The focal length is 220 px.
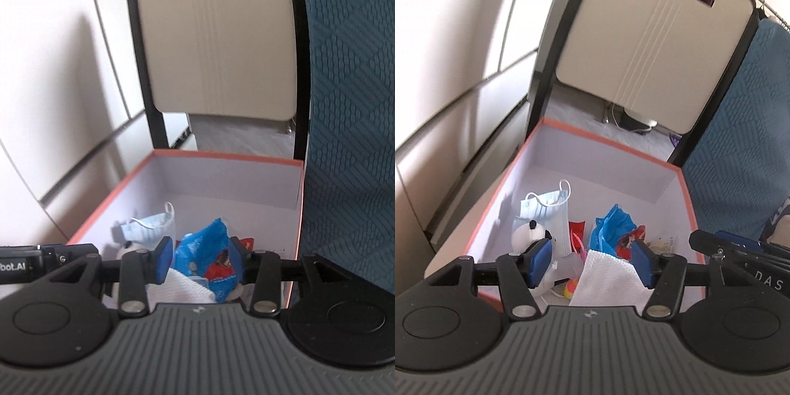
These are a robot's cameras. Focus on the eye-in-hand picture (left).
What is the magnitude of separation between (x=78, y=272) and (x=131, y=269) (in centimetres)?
2.2

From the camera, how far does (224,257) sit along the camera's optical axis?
32.0 cm

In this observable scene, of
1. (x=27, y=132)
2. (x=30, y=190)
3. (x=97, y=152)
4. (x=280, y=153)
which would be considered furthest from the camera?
(x=280, y=153)

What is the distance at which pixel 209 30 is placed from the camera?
0.999 feet

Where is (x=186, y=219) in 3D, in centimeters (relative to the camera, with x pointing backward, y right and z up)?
(-45.9, -2.3, -4.5)

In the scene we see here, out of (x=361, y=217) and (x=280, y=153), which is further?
(x=280, y=153)

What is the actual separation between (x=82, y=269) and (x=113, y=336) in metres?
0.04

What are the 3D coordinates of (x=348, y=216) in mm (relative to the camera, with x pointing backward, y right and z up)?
(-357, 288, -41)

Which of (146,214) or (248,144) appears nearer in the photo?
(146,214)

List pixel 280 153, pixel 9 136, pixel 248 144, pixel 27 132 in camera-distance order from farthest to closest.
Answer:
1. pixel 248 144
2. pixel 280 153
3. pixel 27 132
4. pixel 9 136

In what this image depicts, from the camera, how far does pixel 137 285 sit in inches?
2.62

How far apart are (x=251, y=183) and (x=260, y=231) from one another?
9.4 cm

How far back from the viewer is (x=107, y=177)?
1.908 ft

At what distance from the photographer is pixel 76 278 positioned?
73mm

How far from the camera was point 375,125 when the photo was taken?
0.821ft

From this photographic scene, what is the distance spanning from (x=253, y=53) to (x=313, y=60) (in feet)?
0.33

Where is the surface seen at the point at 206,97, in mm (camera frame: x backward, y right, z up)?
(-392, 17, 189)

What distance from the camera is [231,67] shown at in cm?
33.2

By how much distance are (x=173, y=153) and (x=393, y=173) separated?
1.407 ft

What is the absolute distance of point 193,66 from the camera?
362mm

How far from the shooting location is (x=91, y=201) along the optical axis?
1.770 feet

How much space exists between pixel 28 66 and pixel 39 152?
18.6 cm

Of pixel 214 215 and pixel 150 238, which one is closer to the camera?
pixel 150 238
